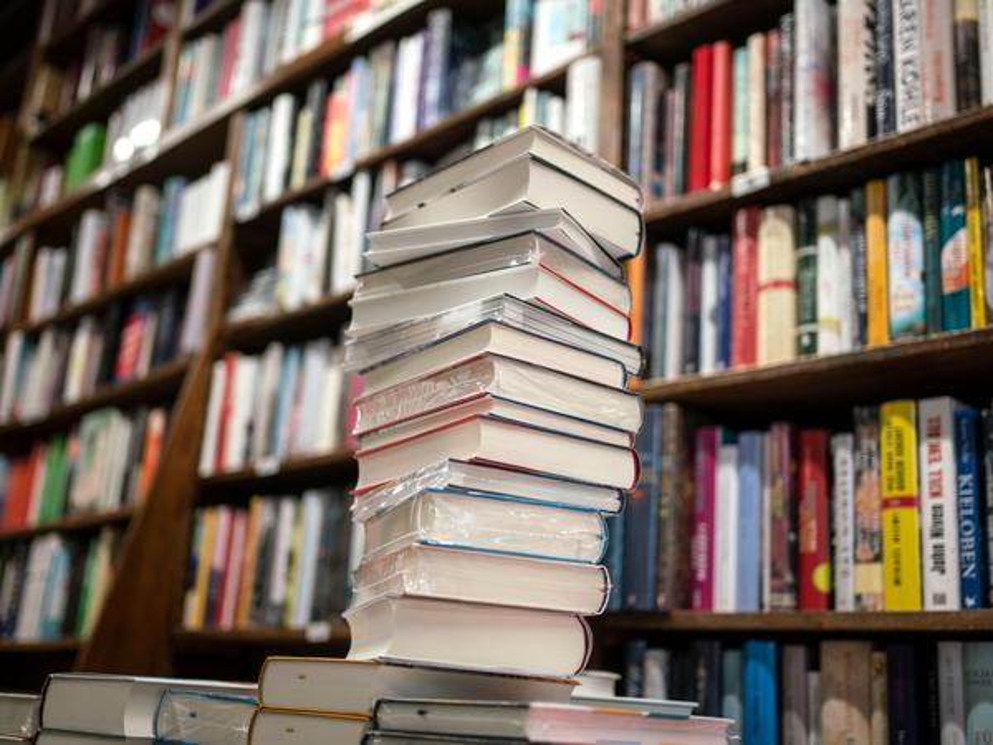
1. which is deeper the book lying flat at pixel (388, 684) or the dark blue book cover at pixel (969, 507)
dark blue book cover
2. which is deeper the yellow book spine at pixel (899, 505) or the point at (225, 608)
point at (225, 608)
3. which is deeper the white book cover at pixel (937, 504) or the point at (328, 409)
point at (328, 409)
4. Measure the straight-line distance from the point at (871, 601) to the dark blue book cover at pixel (969, 507). Report lengths in m. Just the number.
0.14
5. Depth to the point at (871, 601), please. Report lengths in m. Just the number.
1.80
6. how far away is the point at (743, 469) from the camera in this shot
Report lengths in m. Just the number.
1.95
